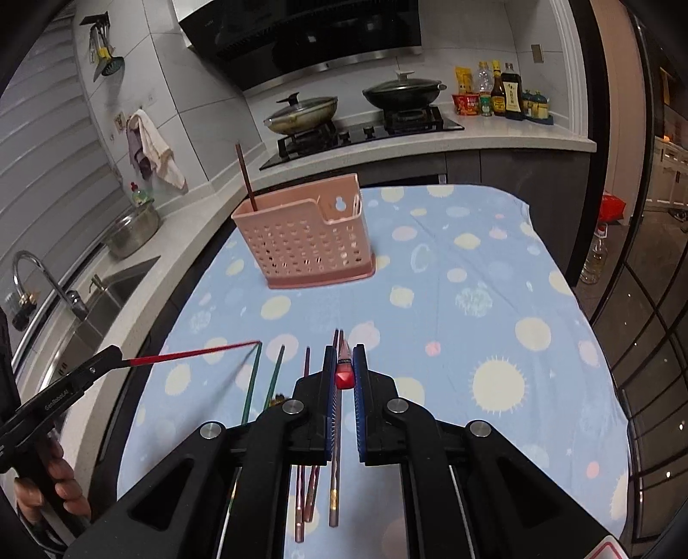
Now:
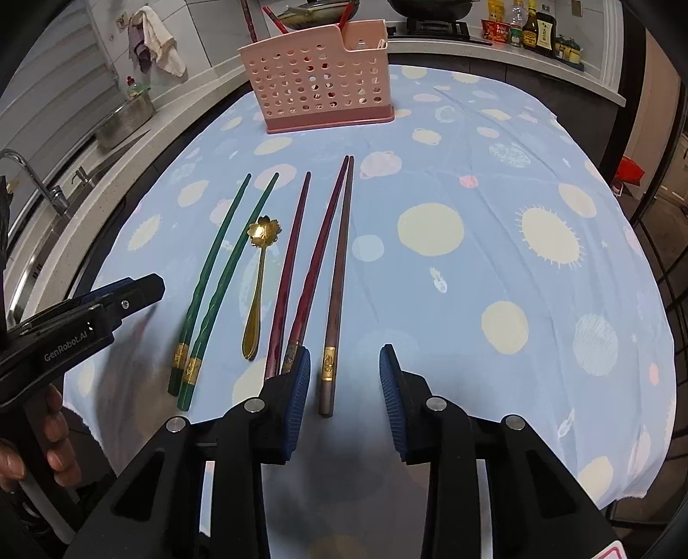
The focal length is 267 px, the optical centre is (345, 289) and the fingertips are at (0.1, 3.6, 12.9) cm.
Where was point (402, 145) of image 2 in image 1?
[381, 310]
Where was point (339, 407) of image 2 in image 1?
[342, 518]
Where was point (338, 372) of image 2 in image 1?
[340, 501]
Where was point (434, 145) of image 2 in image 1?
[408, 307]
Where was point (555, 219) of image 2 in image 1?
[506, 366]
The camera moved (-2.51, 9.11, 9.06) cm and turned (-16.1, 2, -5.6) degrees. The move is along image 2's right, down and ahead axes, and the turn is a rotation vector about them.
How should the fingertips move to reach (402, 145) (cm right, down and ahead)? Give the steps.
Same point in image 1: (381, 310)
Lens distortion: too large to triangulate
Depth by eye ≈ 25.4 cm
Right of the camera ≈ 6.1 cm
Down from the camera ≈ -15.6 cm
From the fingertips = (right, down, depth) - fingertips = (6.1, -15.6, 25.4) - (0.1, 3.6, 12.9) = (6.0, -19.2, 12.5) cm
Would closing now pinch that exact spot? no
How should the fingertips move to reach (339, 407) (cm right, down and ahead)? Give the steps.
Same point in image 1: (342, 518)
Lens distortion: too large to triangulate
Depth by eye ≈ 13.5 cm
Right of the camera ≈ -0.4 cm
Down from the camera ≈ 6.4 cm
From the fingertips = (right, down, depth) - fingertips = (-0.4, 6.4, 13.5) - (0.1, 3.6, 12.9) = (-0.5, 2.8, 0.6) cm
Would closing now pinch that exact spot? no
